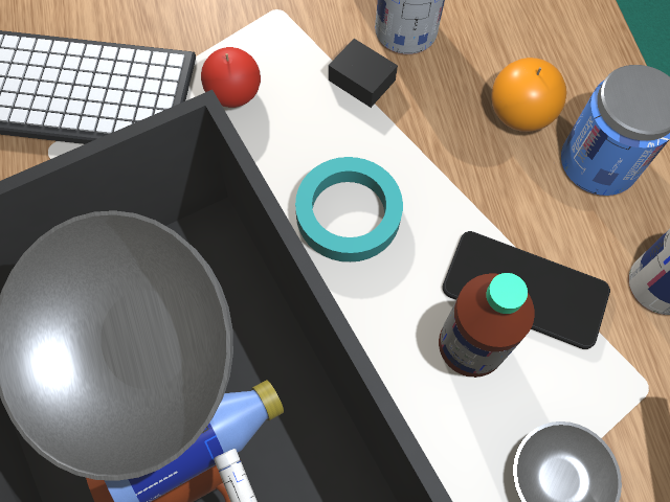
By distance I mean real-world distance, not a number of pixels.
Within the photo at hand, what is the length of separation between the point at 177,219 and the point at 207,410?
28.7 cm

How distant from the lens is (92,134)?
2.591 feet

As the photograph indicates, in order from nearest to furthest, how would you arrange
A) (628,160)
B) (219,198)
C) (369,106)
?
(628,160) < (219,198) < (369,106)

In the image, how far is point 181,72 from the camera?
2.702 ft

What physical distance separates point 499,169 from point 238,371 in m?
0.353

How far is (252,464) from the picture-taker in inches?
26.29

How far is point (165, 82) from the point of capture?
0.815 m

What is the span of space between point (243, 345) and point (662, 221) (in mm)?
456

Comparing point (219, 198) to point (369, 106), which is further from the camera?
point (369, 106)

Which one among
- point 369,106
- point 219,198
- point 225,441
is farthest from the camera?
point 369,106

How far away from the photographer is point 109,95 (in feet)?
2.645

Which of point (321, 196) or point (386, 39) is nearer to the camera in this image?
point (321, 196)

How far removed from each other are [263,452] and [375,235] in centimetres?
23.5

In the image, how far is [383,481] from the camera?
66.4cm

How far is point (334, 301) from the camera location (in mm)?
555

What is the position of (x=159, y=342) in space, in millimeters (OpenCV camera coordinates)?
(-136, 71, 571)

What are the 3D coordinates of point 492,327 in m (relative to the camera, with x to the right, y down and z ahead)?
(0.128, 0.063, 0.600)

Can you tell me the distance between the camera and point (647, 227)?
2.541 ft

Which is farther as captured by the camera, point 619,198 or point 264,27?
point 264,27

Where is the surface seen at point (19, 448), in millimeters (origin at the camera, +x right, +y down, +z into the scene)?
(-284, 178, 662)

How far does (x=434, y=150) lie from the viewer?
0.807m

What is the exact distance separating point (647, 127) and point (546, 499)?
1.154ft

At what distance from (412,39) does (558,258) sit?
293 mm
